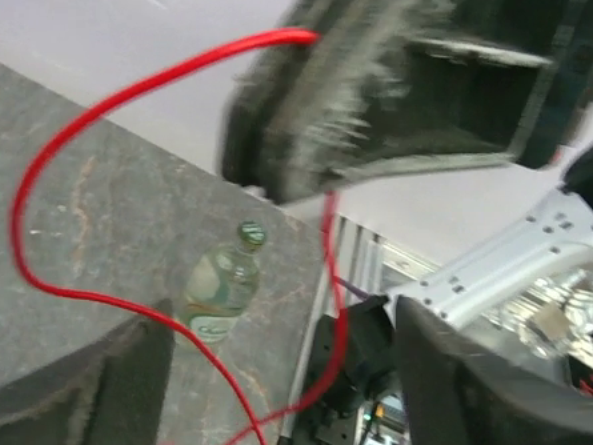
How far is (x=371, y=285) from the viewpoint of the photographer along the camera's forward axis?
2.431 feet

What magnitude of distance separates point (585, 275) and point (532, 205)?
13.9 cm

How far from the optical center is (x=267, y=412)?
53.6cm

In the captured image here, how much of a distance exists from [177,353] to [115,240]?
6.14 inches

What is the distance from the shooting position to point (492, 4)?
110mm

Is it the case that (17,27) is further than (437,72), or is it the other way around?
(17,27)

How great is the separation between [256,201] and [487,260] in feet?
1.228

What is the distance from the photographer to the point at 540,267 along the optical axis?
448 mm

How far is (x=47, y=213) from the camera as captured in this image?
57.9cm

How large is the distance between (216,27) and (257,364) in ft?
1.379

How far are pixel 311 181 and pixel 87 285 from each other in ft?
1.694

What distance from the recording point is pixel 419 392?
119mm

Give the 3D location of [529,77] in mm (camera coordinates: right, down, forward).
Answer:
(53, -33, 120)

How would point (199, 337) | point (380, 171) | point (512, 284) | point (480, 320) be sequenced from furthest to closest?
point (480, 320) → point (199, 337) → point (512, 284) → point (380, 171)

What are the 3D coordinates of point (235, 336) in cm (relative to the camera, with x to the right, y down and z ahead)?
(-6.9, 12.8, 58.2)

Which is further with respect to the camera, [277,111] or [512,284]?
[512,284]

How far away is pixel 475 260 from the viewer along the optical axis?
470mm

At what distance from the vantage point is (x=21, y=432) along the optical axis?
6.3 cm

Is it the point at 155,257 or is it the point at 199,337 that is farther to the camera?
the point at 155,257

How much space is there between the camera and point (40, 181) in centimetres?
60.4

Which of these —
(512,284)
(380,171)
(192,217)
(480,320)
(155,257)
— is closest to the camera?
(380,171)

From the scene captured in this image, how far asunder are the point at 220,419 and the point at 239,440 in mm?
28

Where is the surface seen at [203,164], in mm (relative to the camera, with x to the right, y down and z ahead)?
(-134, -83, 754)
